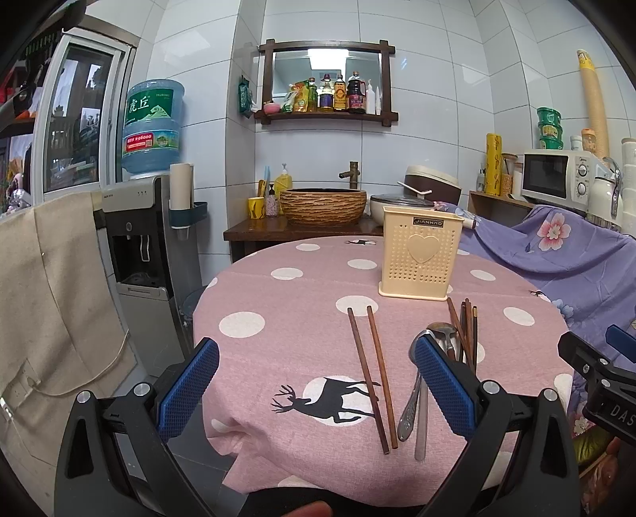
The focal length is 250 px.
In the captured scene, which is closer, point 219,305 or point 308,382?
point 308,382

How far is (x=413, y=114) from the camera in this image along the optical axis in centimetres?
112.0

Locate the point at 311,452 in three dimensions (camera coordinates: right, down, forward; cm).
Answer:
(-0.5, 15.8, 16.5)

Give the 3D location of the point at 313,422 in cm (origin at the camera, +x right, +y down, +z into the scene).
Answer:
(-0.4, 14.5, 19.7)

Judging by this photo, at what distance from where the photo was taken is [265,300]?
424 millimetres

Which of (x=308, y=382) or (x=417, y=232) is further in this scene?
(x=417, y=232)

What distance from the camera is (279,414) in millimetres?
204

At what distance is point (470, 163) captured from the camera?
1189 mm

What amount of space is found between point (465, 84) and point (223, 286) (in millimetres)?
1719

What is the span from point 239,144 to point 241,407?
1.123 metres

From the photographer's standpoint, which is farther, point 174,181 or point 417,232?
point 174,181

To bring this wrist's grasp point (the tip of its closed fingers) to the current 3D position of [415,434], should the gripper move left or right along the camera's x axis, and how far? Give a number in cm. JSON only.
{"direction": "right", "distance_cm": 9.1}

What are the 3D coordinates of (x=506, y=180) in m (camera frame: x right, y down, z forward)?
(1.043, -0.480, 0.983)

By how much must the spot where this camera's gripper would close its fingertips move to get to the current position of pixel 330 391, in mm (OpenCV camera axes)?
(14, 95, 103)

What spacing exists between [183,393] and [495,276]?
67.2 centimetres

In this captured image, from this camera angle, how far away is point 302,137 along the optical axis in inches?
47.66

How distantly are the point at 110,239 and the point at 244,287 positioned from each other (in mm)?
767

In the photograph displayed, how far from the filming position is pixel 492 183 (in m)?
1.053

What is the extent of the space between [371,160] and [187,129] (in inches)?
37.92

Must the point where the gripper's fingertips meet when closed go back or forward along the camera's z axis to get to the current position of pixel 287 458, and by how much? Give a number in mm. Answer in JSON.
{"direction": "forward", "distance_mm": 34}

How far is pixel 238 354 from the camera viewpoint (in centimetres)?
28.5

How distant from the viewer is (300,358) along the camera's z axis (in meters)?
0.284

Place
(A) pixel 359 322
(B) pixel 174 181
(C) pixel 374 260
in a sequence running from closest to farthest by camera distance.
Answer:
(A) pixel 359 322, (C) pixel 374 260, (B) pixel 174 181

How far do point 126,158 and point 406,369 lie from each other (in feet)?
3.536

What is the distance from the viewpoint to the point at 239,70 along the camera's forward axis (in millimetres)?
829

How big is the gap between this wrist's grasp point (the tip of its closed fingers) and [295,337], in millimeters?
205

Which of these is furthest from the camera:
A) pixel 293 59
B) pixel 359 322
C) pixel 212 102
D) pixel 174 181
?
pixel 293 59
